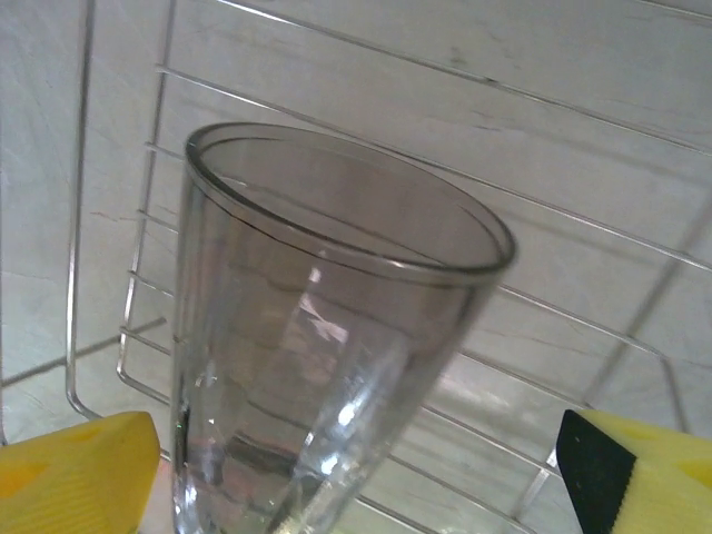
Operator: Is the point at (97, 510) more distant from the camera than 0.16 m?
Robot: No
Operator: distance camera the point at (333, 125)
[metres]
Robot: Approximately 0.18 m
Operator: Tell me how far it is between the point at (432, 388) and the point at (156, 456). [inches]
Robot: Approximately 5 in
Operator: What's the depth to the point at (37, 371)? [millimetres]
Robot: Approximately 276 mm
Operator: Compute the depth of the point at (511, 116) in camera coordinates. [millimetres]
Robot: Approximately 159 mm
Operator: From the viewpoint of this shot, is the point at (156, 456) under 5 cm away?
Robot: No
